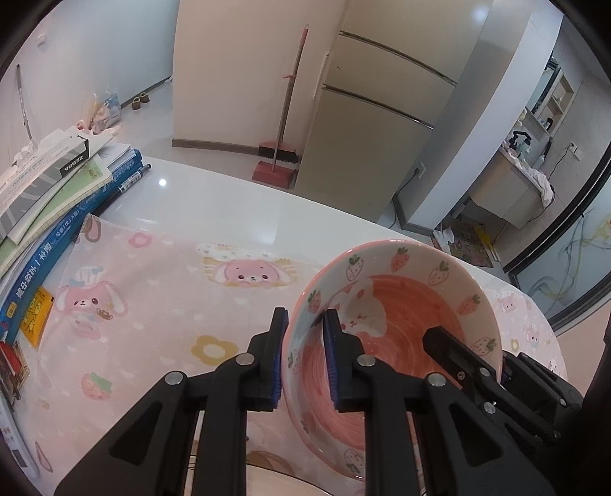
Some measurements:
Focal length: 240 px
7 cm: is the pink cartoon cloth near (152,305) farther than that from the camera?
Yes
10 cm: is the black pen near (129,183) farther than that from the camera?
Yes
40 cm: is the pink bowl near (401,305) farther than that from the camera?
No
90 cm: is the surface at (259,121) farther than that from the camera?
Yes
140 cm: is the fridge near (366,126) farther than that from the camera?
No
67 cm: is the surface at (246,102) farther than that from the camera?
Yes
